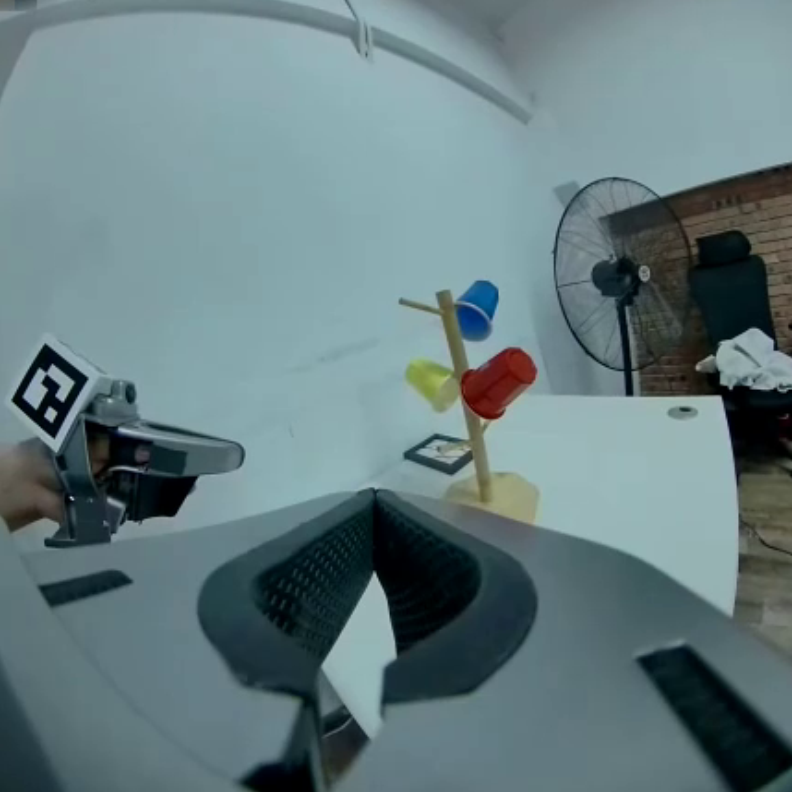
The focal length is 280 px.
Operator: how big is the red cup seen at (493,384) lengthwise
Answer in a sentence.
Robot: Measured end to end, the red cup seen at (493,384) is approximately 3.7 in.
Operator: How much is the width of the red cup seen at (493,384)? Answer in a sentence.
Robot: Side to side, the width of the red cup seen at (493,384) is about 2.1 in.
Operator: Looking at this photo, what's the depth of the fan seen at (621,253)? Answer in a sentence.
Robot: Measured from the camera, the fan seen at (621,253) is 34.2 in away.
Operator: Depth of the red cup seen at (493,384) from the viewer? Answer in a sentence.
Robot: Measured from the camera, the red cup seen at (493,384) is 12.2 in away.
